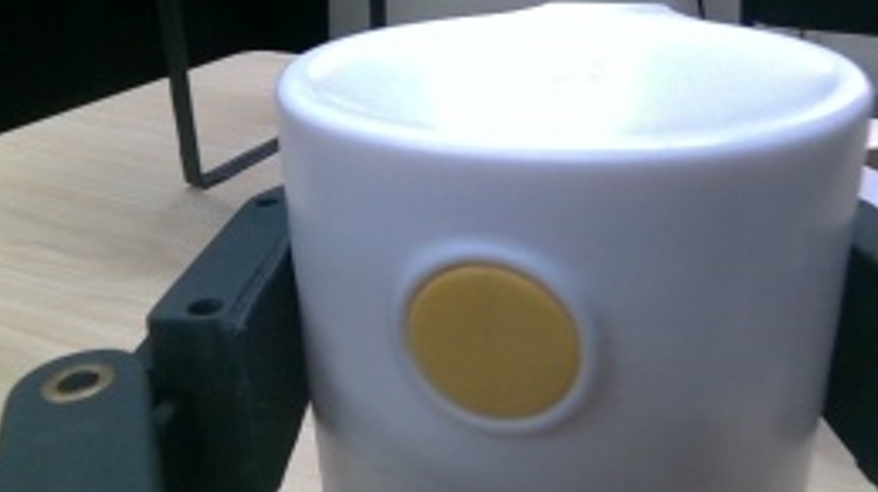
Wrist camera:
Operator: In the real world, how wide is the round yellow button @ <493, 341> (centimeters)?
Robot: 1.5 cm
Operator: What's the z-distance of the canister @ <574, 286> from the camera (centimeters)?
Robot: 5.9 cm
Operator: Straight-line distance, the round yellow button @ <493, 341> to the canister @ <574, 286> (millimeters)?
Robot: 9 mm
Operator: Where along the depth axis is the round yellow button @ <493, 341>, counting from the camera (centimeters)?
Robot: 6.2 cm
